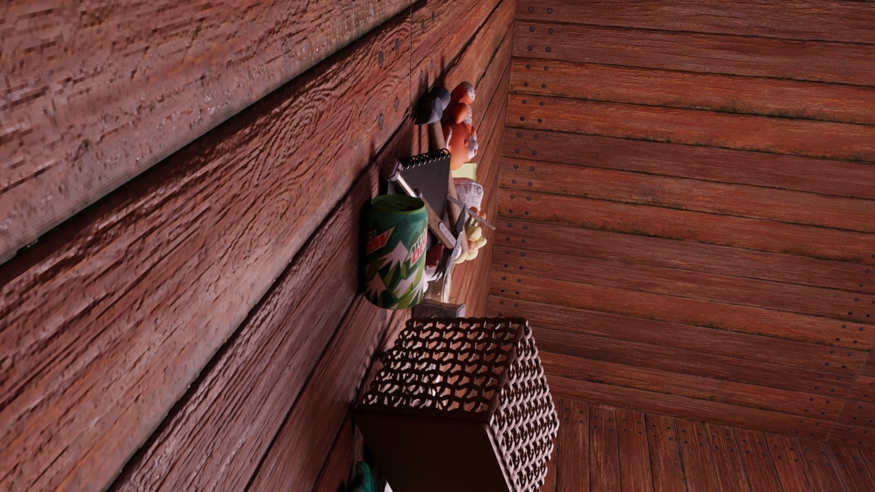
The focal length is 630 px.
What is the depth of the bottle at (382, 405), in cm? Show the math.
Edge pixels: (382, 363), (390, 464)
Physical span ~ 17.6 cm
Span in the image = sqrt((390 - 382)**2 + (464 - 363)**2) = 101 px
Distance = focal length * physical span / span in the image = 630 * 17.6 / 101 = 109.8 cm
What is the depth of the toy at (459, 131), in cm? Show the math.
Edge pixels: (456, 86), (460, 166)
Physical span ~ 16.4 cm
Span in the image = sqrt((460 - 456)**2 + (166 - 86)**2) = 80 px
Distance = focal length * physical span / span in the image = 630 * 16.4 / 80 = 129.2 cm
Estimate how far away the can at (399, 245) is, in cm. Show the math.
Edge pixels: (397, 194), (394, 310)
Physical span ~ 15.9 cm
Span in the image = sqrt((397 - 394)**2 + (310 - 194)**2) = 116 px
Distance = focal length * physical span / span in the image = 630 * 15.9 / 116 = 86.4 cm
